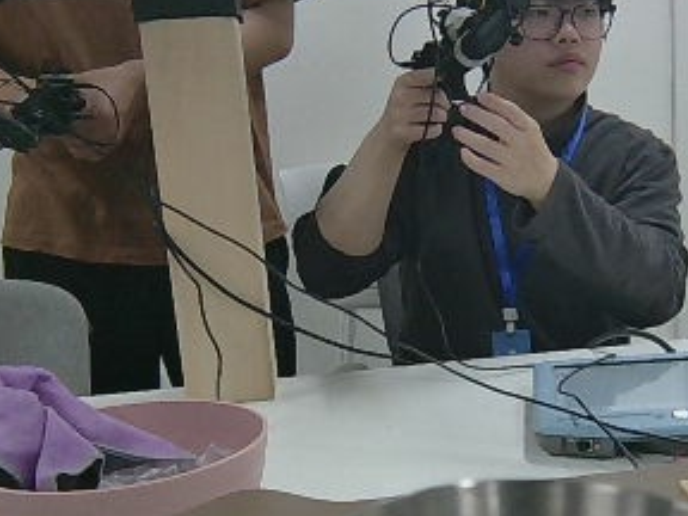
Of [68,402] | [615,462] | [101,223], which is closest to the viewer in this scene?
[68,402]

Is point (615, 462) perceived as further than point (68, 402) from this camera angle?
Yes

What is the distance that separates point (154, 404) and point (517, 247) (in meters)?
0.670

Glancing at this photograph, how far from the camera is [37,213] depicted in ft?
5.295

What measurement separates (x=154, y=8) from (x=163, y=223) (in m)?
0.211

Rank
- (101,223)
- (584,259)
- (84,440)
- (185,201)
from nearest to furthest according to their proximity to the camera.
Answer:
(84,440), (185,201), (584,259), (101,223)

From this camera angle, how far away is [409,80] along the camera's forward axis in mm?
1255

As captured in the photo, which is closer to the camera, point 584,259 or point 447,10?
point 447,10

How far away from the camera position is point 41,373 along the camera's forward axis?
799 millimetres

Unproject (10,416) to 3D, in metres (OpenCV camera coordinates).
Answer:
(-0.213, 0.103, 0.728)

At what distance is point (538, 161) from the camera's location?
1200 mm

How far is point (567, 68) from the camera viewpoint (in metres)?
1.359

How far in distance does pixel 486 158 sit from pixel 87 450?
62.3 centimetres

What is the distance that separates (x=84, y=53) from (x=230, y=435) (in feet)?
2.928

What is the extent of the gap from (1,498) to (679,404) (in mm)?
563

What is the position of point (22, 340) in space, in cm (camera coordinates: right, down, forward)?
(-36.5, 9.6, 130.2)

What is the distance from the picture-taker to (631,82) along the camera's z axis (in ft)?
8.096

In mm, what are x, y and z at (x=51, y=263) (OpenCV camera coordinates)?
(-414, 11, 1629)

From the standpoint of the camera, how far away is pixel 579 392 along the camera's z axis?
1012 millimetres

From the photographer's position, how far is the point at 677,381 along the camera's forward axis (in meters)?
1.015

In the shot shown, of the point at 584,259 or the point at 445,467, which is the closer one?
the point at 445,467

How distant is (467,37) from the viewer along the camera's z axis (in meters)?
1.168

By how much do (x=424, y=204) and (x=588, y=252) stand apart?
10.50 inches
